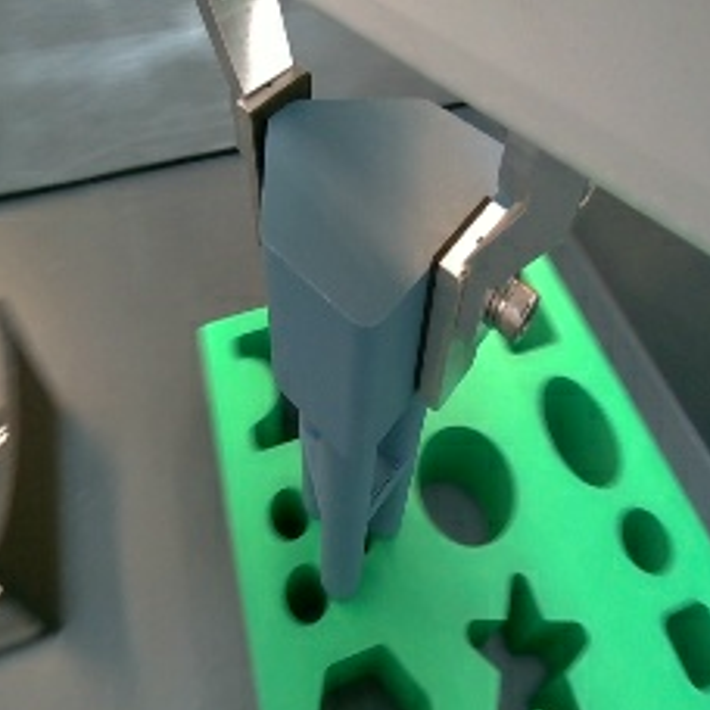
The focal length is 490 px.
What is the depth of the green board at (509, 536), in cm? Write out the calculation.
Actual size ≈ 23.1 cm
Edge pixels: (241, 581), (689, 506)
Apparent size = √((689 - 241)² + (581 - 506)²) = 454 px
Depth = focal length × actual size / apparent size = 490 × 23.1 / 454 = 24.9 cm
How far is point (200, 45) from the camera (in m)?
0.420
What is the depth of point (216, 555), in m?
0.284
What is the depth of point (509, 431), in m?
0.268
